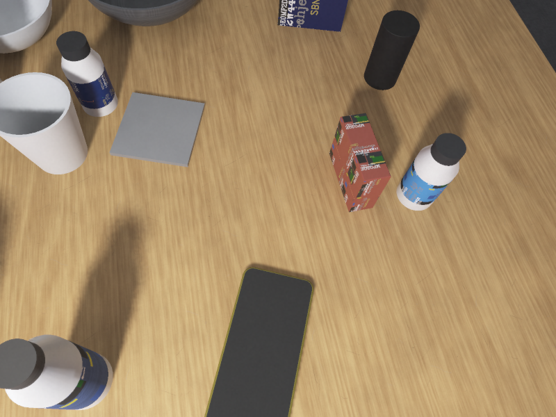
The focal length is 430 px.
Q1. I'd like to know which is nearer the camera: the point at <119, 374> or the cup at <36, 112>.
A1. the point at <119, 374>

Q2. Estimate the camera's range to the bottle at <86, 74>.
A2. roughly 461 millimeters

Q3. the point at <284, 390> or the point at <55, 113> nearer to camera
A3. the point at <284, 390>

Q4. the camera and the cylinder at <390, 48> less than 300 millimeters apart? Yes or no?
A4. no

Q5. How far back from the point at <312, 381> is the point at <203, 113> along the optical axis?
A5. roughly 130 millimeters

